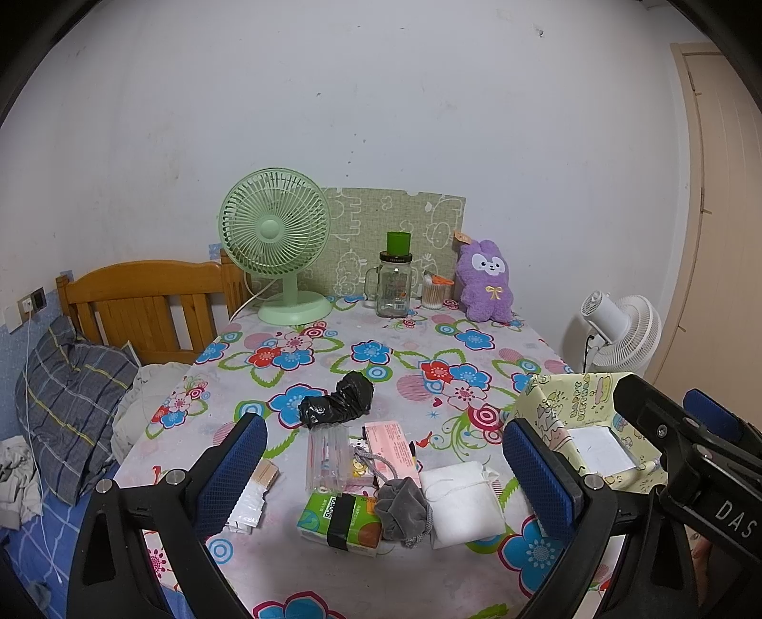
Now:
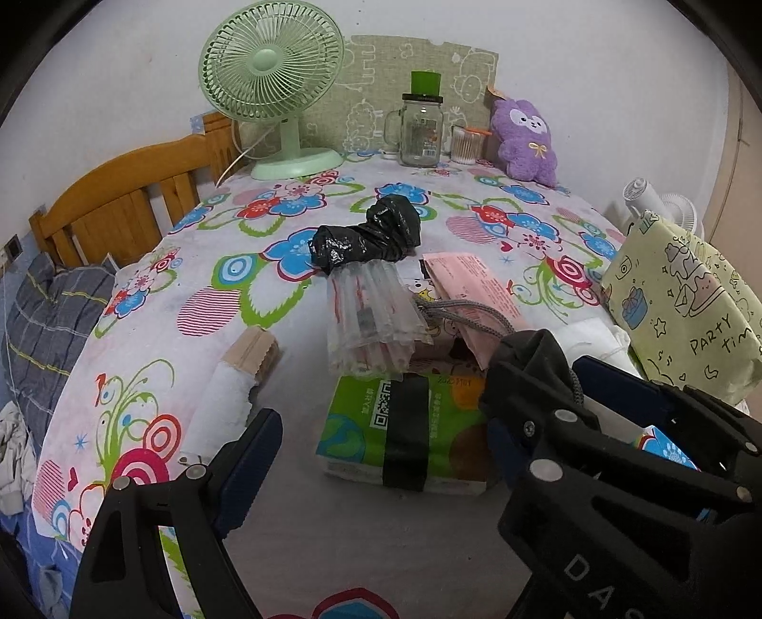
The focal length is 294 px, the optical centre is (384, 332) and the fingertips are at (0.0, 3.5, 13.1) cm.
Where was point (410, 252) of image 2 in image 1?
[364, 412]
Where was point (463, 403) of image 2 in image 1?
[371, 511]
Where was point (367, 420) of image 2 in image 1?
[322, 514]
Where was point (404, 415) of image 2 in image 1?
[340, 514]
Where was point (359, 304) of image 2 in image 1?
[323, 455]
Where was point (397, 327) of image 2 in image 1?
[339, 473]
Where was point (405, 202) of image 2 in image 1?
[362, 378]
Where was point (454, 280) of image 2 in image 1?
[377, 443]
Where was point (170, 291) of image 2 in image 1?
[204, 418]
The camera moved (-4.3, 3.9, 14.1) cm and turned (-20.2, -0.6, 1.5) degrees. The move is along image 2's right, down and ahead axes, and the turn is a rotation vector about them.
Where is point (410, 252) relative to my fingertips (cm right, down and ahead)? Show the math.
In image 1: (364, 412)
Lens distortion: too large to triangulate
Estimated depth ≈ 25.1 cm
Right of the camera ≈ 2.3 cm
Down from the camera ≈ -7.1 cm
From the fingertips = (right, down, depth) − fingertips = (2.3, -7.1, 25.1) − (0.0, 3.5, 13.1) = (2.3, -10.6, 12.0) cm
If I closed now, would that point be between the fingertips? no
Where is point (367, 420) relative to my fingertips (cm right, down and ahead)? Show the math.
In image 1: (322, 514)
Lens distortion: too large to triangulate
Estimated depth ≈ 11.6 cm
Right of the camera = (x − centre x) × depth ÷ focal length = (367 − 384) × 11.6 ÷ 294 = -0.7 cm
Down from the camera = (y − centre y) × depth ÷ focal length = (420 − 332) × 11.6 ÷ 294 = 3.5 cm
From the fingertips = (right, down, depth) − fingertips = (-0.7, 3.5, 11.6) − (0.0, 3.5, 13.1) = (-0.7, 0.0, -1.5) cm
If I closed now, would that point be between the fingertips? yes
